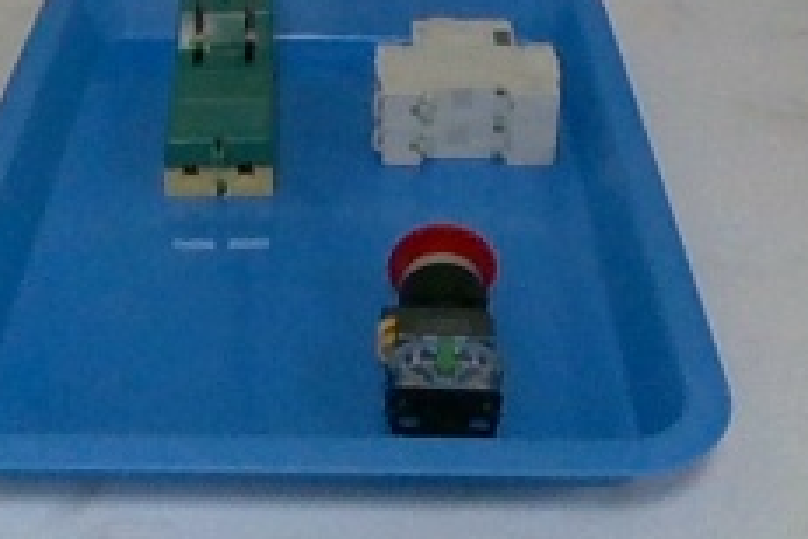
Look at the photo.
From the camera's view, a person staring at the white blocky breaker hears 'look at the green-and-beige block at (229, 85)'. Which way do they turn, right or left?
left
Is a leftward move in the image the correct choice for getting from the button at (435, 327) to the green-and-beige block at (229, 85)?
yes
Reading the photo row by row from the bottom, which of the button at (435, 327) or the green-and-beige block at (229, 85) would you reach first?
the button
